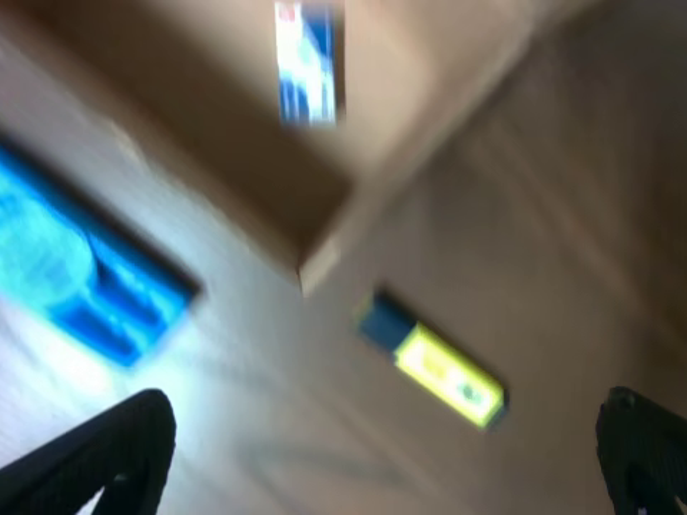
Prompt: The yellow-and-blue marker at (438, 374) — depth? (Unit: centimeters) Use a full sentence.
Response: The camera sees the yellow-and-blue marker at (438, 374) at a depth of 29.0cm.

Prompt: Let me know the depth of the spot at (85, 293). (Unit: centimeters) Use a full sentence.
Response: The spot at (85, 293) sits 26.3cm from the camera.

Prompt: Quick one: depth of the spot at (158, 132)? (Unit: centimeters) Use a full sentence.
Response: The range from the camera to the spot at (158, 132) is 26.4cm.

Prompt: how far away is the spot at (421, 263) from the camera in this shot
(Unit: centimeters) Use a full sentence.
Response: The distance from the camera to the spot at (421, 263) is 28.5cm.

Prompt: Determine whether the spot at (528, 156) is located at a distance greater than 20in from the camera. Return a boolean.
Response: False

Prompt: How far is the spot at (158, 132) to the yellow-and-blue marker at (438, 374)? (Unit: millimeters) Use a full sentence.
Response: As the crow flies, the spot at (158, 132) to the yellow-and-blue marker at (438, 374) is 218mm.

